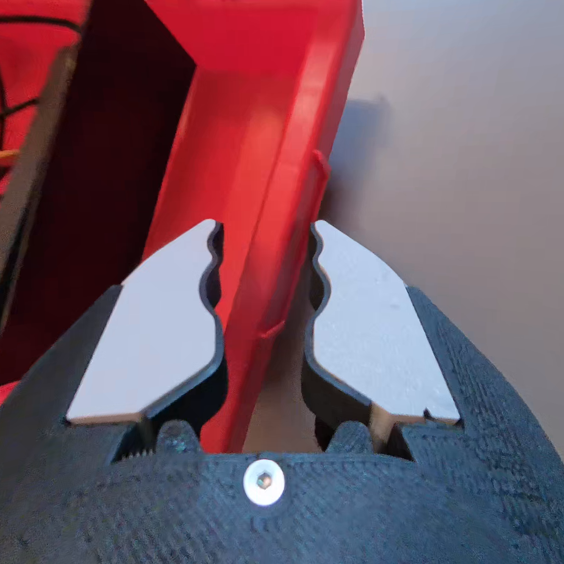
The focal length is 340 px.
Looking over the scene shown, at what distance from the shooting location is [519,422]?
0.067 metres

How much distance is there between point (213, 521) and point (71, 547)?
18mm

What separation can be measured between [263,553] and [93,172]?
0.155 m

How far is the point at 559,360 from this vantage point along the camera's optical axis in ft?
0.505

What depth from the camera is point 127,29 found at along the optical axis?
0.138 metres

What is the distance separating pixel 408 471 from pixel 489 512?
1.3 cm

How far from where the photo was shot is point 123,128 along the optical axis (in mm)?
154

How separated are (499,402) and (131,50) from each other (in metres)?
0.186

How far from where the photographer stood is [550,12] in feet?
0.480

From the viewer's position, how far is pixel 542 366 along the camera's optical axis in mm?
156

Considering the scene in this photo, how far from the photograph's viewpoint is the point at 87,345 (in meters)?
0.075

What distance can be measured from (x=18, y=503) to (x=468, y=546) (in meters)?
0.063

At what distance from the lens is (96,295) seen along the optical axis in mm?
172

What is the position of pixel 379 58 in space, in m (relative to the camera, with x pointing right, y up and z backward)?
(0.050, 0.118, -0.169)

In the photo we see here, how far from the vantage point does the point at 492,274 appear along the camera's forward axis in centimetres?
16.0

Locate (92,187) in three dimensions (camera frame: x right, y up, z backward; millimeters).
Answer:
(-88, 45, -148)

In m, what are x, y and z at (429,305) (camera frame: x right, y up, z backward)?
(0.037, -0.005, -0.091)
